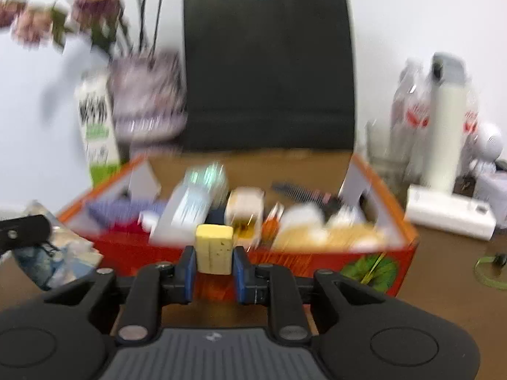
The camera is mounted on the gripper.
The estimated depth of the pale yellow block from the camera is 126 millimeters.
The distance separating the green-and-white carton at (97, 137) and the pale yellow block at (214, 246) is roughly 439 millimeters.
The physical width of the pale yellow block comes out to 18 millimeters.
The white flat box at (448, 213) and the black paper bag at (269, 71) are 324 millimeters apart.
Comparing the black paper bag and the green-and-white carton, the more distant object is the green-and-white carton.
